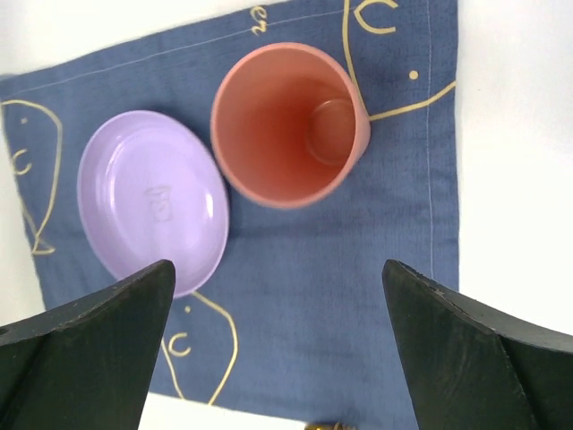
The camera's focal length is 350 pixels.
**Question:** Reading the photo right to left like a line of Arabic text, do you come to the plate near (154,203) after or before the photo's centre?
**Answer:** after

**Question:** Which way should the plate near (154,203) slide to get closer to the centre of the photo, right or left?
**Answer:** right

